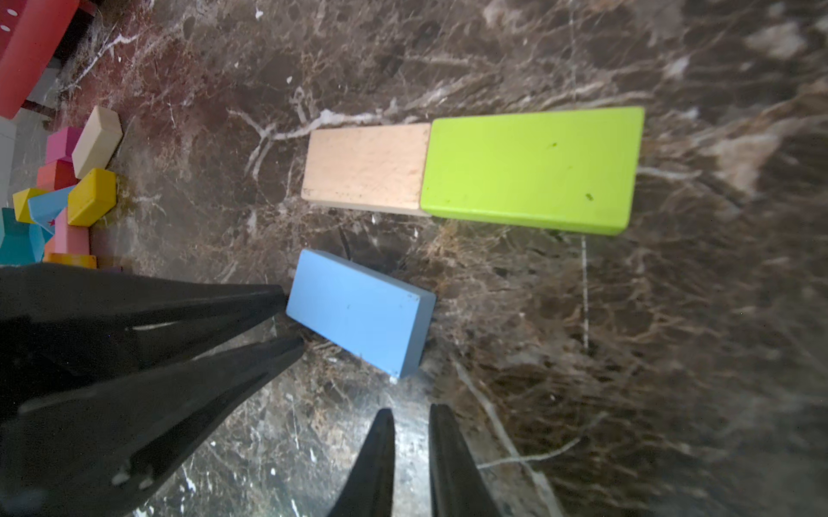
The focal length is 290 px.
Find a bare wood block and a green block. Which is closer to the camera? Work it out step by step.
Bare wood block: at (366, 164), depth ≈ 11.3 cm
Green block: at (533, 169), depth ≈ 8.5 cm
Depths: 8.5 < 11.3
Closer to the camera: green block
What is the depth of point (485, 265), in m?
0.10
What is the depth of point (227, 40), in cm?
19.1
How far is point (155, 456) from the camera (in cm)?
11.0
